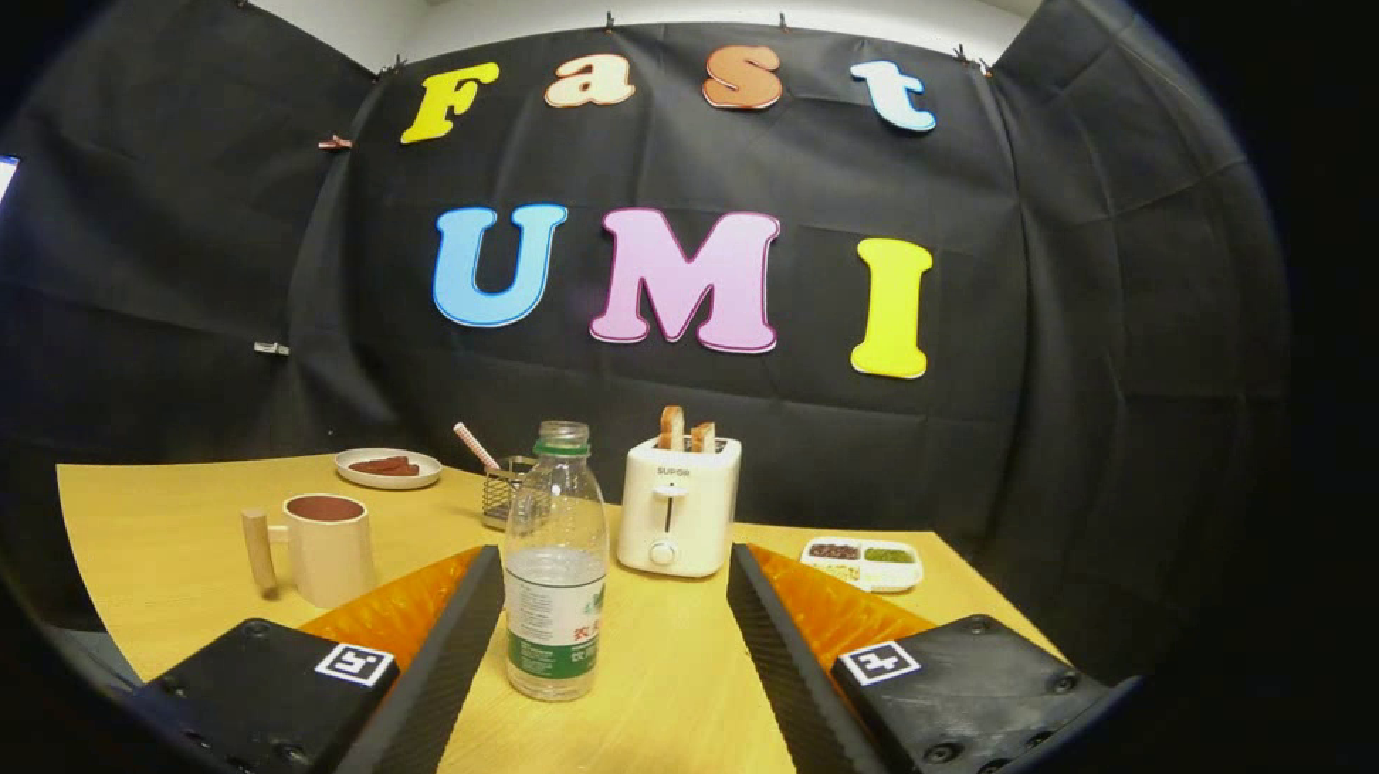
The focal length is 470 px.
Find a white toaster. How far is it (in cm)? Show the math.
Pixel: (676, 482)
Edge pixels: (621, 498), (734, 510)
Span in pixels = sqrt((734 - 621)^2 + (510 - 498)^2) = 114 px
Physical span: about 12.5 cm
Distance from the camera = focal length * physical span / span in pixels = 470 * 12.5 / 114 = 51.5 cm
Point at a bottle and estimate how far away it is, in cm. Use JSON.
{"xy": [556, 535], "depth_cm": 23.2}
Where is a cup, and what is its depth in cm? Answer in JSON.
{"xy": [322, 528], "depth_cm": 28.9}
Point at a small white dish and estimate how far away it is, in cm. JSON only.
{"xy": [348, 457], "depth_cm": 74.6}
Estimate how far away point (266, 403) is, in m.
1.057
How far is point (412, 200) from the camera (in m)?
1.066
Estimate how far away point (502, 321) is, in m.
0.955
